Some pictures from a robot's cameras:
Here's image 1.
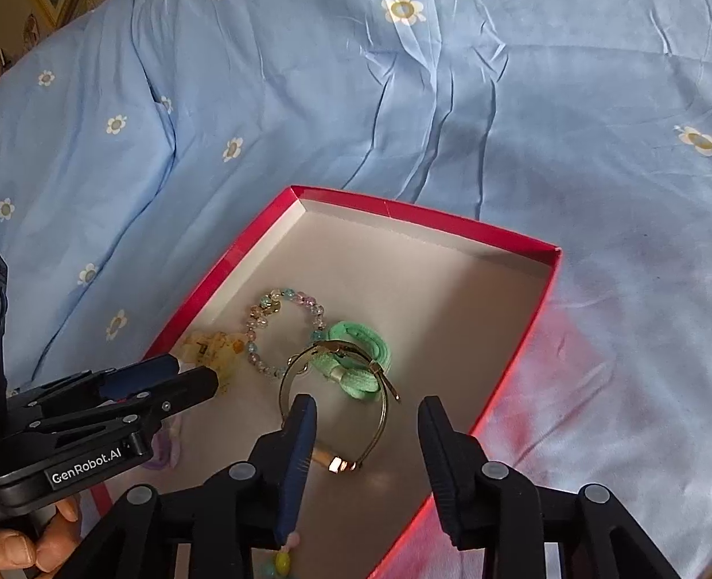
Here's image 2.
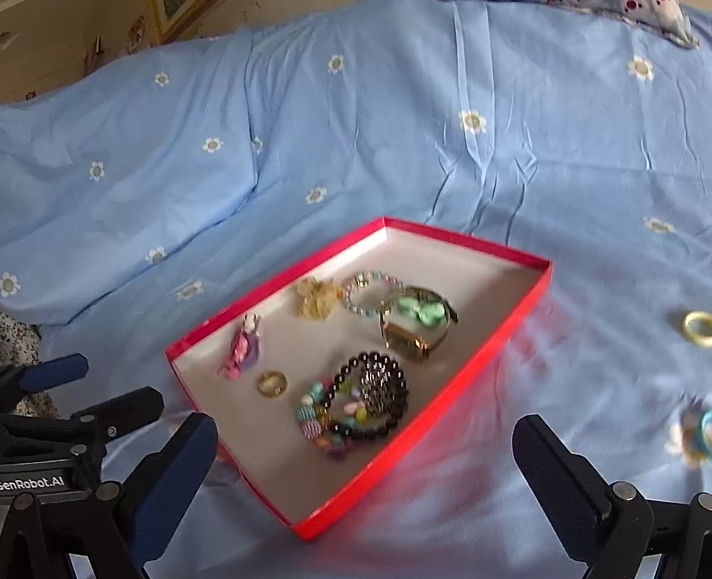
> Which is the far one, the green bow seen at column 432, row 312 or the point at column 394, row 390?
It would be the green bow seen at column 432, row 312.
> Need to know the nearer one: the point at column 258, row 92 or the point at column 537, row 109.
The point at column 537, row 109 is closest.
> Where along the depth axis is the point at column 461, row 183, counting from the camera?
Close to 20.6 in.
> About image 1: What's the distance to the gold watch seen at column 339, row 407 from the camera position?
The gold watch seen at column 339, row 407 sits about 7.0 in away.
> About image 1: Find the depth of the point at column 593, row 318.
It's about 6.0 in away.
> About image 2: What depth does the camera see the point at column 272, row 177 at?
31.4 in or so.
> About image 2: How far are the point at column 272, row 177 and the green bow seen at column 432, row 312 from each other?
I'd say 25.6 in.
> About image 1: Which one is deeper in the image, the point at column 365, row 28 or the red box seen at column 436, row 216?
The point at column 365, row 28 is the farther one.
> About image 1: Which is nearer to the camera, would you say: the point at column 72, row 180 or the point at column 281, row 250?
The point at column 281, row 250 is closer.
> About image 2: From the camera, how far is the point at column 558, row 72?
Its depth is about 16.7 in.
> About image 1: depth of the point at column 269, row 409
It's 7.6 in away.
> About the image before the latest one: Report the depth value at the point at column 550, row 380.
Approximately 5.7 in.
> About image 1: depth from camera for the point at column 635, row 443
4.2 in or so.
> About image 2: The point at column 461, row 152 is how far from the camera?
It's about 20.5 in away.
